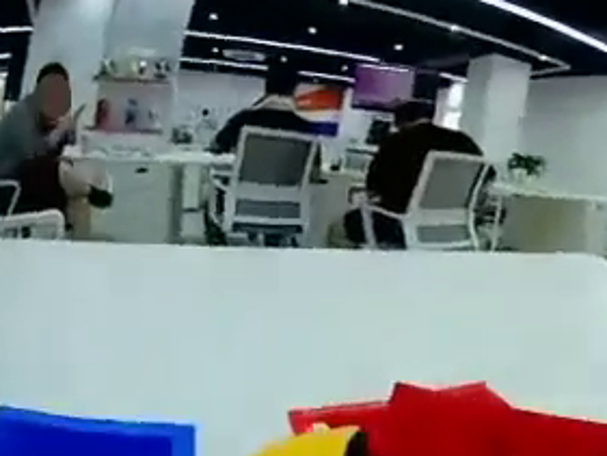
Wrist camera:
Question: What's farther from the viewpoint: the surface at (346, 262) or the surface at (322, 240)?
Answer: the surface at (322, 240)

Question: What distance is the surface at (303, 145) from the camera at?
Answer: 8.0 ft

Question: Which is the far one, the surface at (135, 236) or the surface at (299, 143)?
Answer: the surface at (135, 236)

